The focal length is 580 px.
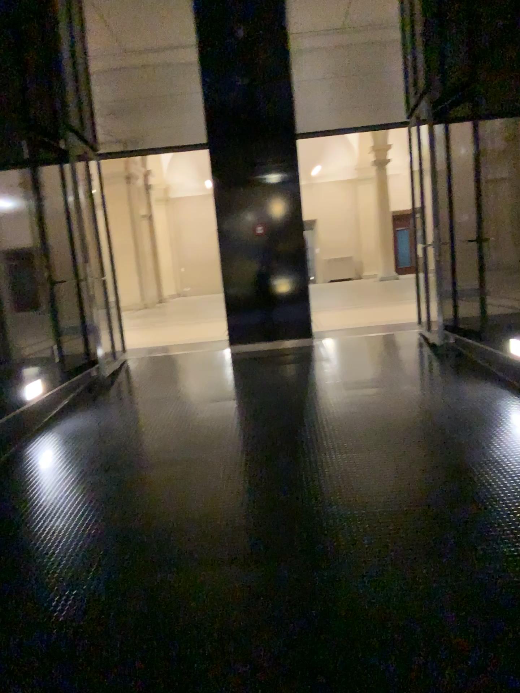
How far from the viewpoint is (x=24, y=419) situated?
445cm

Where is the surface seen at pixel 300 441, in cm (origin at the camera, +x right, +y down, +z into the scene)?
(28, 69, 390)

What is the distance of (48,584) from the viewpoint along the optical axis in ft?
8.24

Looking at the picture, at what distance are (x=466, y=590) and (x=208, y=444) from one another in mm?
2129

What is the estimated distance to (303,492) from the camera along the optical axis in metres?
3.17

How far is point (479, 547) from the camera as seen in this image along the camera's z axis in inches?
99.3

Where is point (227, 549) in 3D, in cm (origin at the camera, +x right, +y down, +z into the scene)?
(-15, 98, 268)

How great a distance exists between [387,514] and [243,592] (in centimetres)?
89

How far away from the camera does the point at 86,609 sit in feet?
7.64

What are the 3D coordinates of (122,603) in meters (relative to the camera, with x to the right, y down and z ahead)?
(-0.56, 1.08, 2.36)

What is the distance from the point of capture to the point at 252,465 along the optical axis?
3.60 meters

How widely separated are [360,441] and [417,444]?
36 cm

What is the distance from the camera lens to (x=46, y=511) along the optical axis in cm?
318

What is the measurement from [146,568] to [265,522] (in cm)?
62

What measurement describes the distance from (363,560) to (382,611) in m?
0.37

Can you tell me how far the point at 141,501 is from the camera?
3.24 m

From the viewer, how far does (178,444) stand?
4.05 meters
